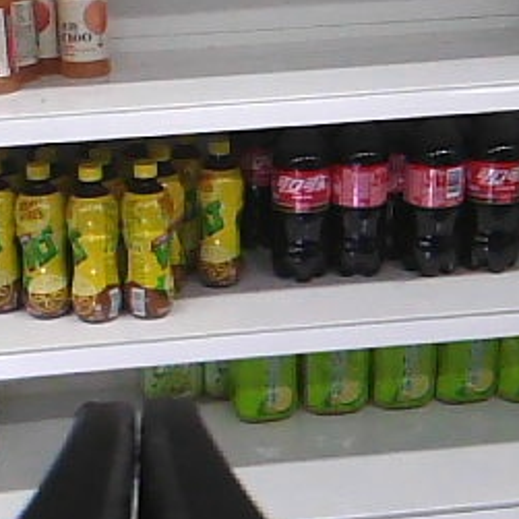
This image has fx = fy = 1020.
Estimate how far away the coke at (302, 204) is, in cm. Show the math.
Actual size ≈ 7.2 cm
Edges: (273, 203), (326, 205)
Size in the image = sqrt((326 - 273)^2 + (205 - 203)^2) = 53 px
Distance from the camera = focal length * actual size / size in the image = 1020 * 7.2 / 53 = 138.6 cm
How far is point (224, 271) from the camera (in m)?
1.399
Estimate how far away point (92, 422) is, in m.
0.107
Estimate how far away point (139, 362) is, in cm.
127.1
